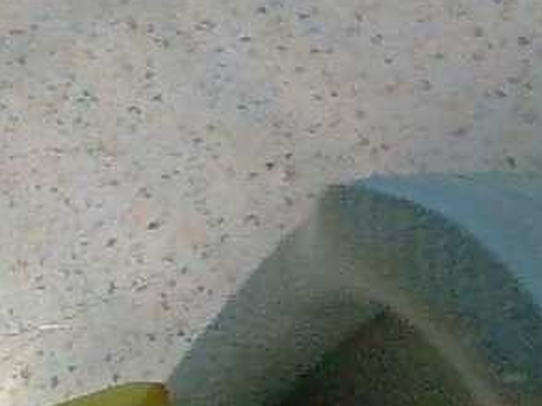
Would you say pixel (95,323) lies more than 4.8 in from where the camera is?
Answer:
Yes
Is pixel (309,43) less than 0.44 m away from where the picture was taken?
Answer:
Yes
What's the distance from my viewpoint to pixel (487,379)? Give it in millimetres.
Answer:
78
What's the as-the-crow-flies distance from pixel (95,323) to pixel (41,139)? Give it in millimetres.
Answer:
74
